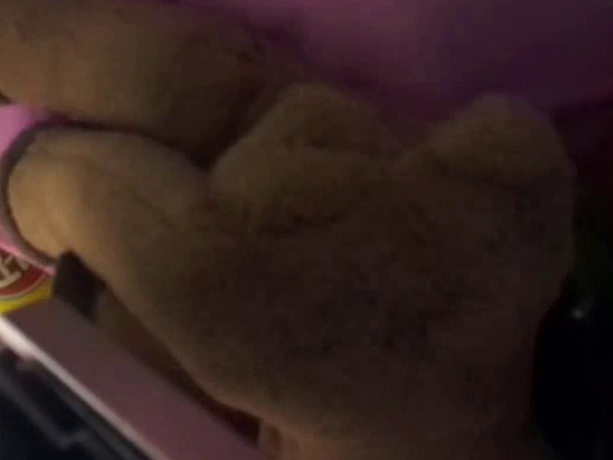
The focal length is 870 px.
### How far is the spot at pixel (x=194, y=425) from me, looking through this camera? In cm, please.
About 9.4 cm.

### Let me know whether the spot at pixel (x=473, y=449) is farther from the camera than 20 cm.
No.

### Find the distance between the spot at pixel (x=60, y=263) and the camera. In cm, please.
About 13.7 cm.

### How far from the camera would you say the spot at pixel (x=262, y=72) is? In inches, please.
About 5.2 in.

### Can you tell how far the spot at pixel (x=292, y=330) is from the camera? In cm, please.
About 11.2 cm.

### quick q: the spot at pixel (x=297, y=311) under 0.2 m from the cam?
Yes.

